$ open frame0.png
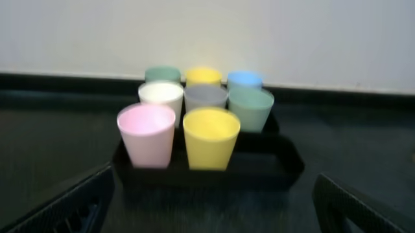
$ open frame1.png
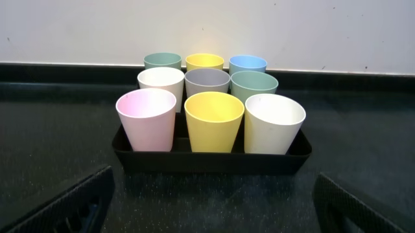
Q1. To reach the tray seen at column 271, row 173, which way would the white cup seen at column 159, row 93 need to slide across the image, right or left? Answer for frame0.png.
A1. right

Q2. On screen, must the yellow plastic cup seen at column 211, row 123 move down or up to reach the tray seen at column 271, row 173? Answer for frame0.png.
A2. down

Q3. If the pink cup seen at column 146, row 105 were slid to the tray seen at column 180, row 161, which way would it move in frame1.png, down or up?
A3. down

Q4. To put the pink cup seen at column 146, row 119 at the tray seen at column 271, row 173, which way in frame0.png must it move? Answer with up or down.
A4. down

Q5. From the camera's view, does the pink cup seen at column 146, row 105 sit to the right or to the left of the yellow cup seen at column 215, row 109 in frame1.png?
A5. left

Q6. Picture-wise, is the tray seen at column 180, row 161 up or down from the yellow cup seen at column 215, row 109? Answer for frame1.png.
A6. down

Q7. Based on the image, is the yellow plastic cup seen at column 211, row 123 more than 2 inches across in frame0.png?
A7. Yes

